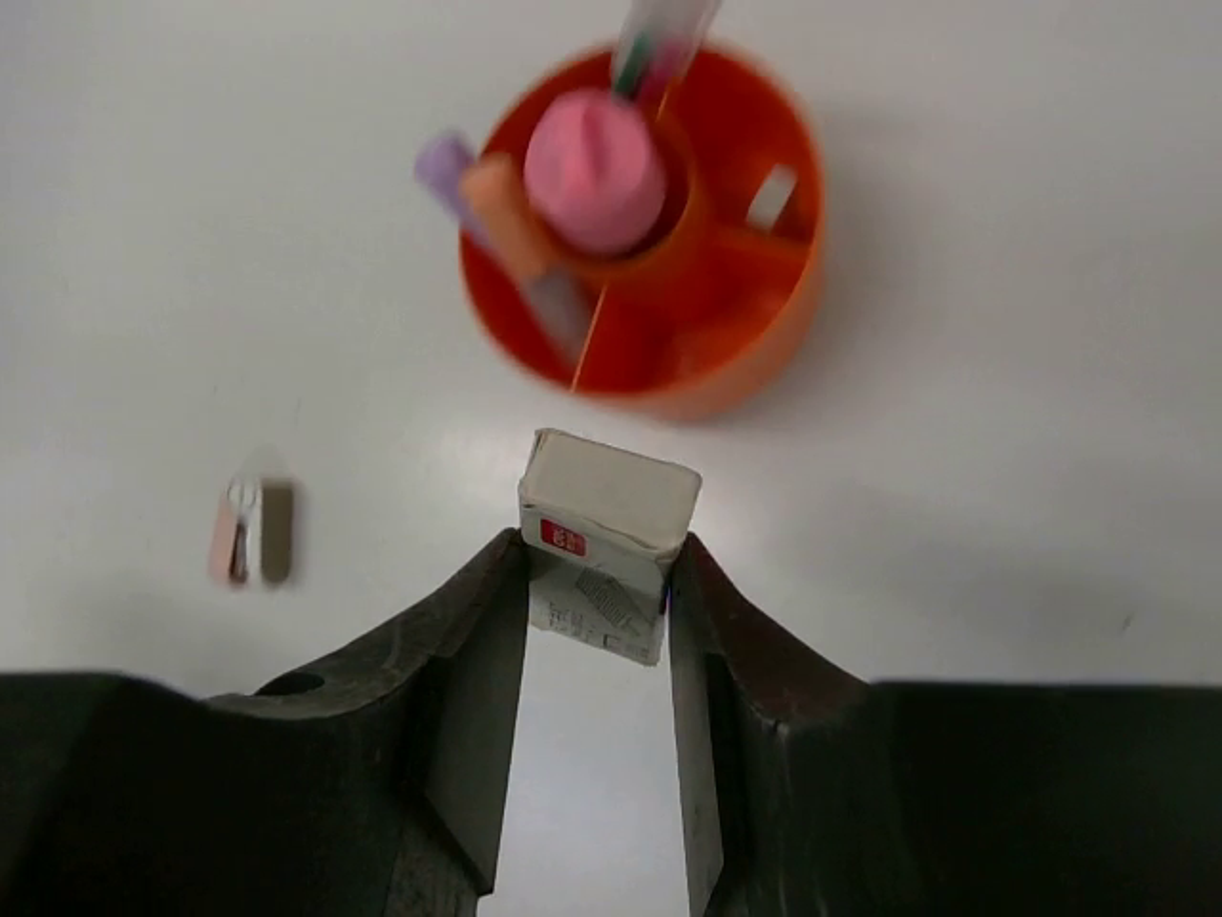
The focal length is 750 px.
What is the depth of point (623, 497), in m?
0.128
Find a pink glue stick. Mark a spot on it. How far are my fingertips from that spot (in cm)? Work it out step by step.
Where the fingertips would meet: at (598, 549), depth ≈ 14.9 cm
Pink glue stick: at (596, 172), depth ≈ 23.9 cm
Forward = object depth - fingertip depth = 23.9 - 14.9 = 9.0 cm
Right of the fingertips ≈ -0.4 cm
Down from the fingertips ≈ -10.8 cm
Straight-line distance = √(forward² + right² + down²) = √(9.0² + (-0.4)² + (-10.8)²) = 14.1 cm
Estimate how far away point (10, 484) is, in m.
0.501
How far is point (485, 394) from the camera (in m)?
0.413
